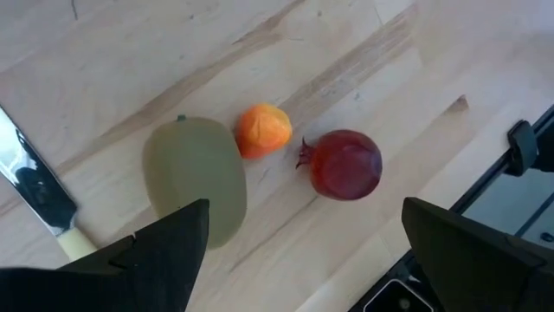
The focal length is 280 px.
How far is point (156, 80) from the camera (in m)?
0.154
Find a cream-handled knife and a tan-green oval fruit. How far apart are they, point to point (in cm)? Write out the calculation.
Cream-handled knife: at (23, 168), depth ≈ 13.7 cm
Tan-green oval fruit: at (191, 156), depth ≈ 12.8 cm
Gap in the image plane ≈ 8.6 cm
Depth gap = 13.7 − 12.8 = 0.9 cm
Straight-line distance = √(gap in the image plane² + depth gap²) = √(8.6² + 0.9²) = 8.6 cm
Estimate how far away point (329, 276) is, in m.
0.229
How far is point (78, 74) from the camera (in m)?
0.140
